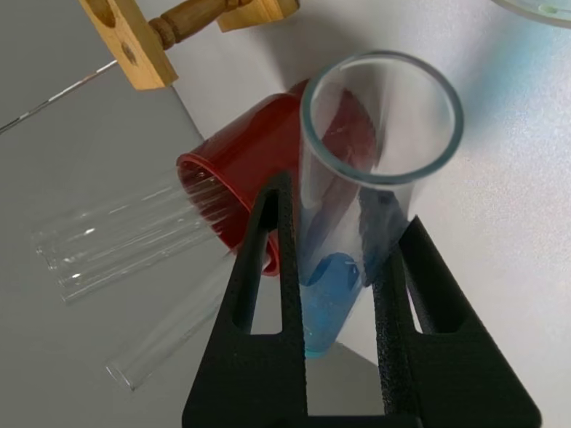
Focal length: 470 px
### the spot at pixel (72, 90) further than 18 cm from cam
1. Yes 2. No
1. Yes

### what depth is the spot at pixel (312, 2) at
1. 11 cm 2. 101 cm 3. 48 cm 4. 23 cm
4. 23 cm

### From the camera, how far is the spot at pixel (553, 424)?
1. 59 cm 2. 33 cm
2. 33 cm

